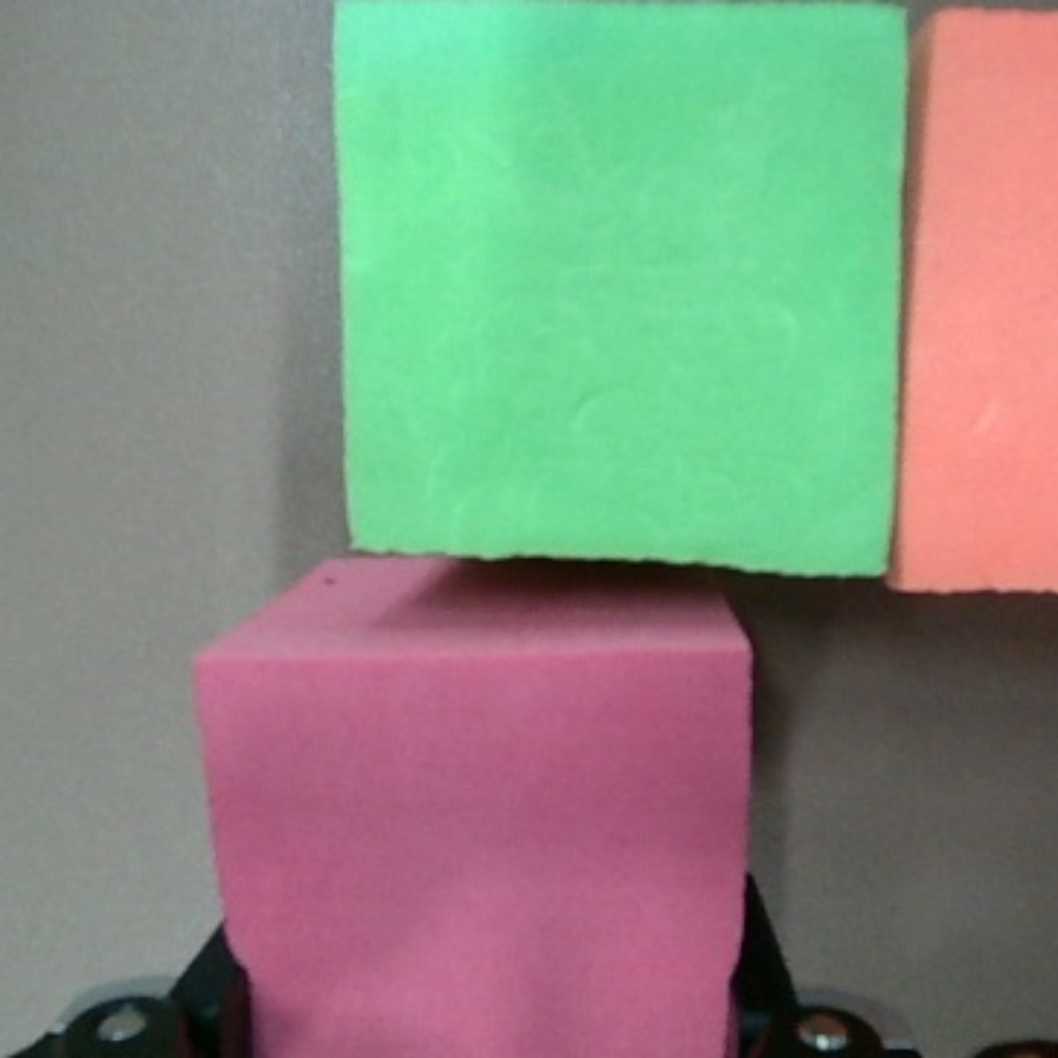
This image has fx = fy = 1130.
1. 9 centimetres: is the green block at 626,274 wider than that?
No.
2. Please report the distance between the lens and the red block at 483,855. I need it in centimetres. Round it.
About 12 centimetres.
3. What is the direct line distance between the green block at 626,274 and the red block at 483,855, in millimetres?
About 63 millimetres.
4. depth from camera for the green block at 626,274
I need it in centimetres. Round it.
About 12 centimetres.
